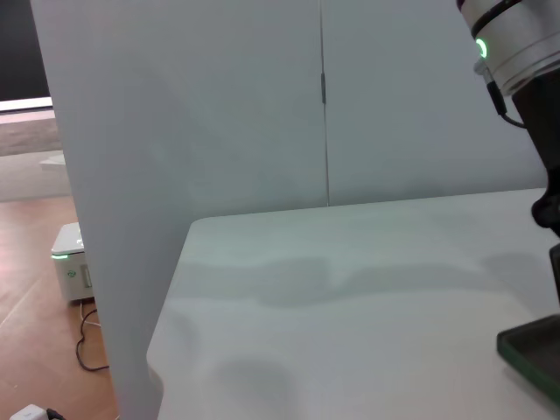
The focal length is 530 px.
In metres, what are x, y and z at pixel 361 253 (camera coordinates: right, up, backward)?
(0.095, -0.052, -0.659)

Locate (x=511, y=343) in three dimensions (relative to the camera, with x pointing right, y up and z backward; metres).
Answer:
(0.168, -0.098, -0.399)

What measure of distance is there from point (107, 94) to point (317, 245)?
1.221 feet

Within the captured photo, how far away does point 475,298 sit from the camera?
54.3cm

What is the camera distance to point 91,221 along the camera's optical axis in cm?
83.1

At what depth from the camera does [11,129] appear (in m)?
3.538

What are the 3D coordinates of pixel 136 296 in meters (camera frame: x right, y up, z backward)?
(-0.245, -0.140, -0.879)

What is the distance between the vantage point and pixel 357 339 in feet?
1.571

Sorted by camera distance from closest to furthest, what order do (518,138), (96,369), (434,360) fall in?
1. (434,360)
2. (518,138)
3. (96,369)

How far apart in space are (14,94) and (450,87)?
6.527ft

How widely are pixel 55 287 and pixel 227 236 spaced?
1.948 metres

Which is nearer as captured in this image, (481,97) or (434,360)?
(434,360)

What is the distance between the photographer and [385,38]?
2.579 feet

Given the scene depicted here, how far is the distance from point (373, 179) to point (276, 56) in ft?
0.818

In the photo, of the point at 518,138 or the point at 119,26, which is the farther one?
the point at 518,138

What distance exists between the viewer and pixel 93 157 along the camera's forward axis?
2.602 ft

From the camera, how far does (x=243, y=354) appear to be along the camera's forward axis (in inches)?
18.31

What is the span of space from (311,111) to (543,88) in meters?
0.461

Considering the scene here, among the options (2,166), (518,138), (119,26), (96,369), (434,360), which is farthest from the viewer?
(2,166)

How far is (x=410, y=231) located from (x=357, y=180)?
0.536ft

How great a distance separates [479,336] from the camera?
0.479 m

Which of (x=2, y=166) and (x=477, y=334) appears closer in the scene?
(x=477, y=334)

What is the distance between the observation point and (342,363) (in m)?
0.447
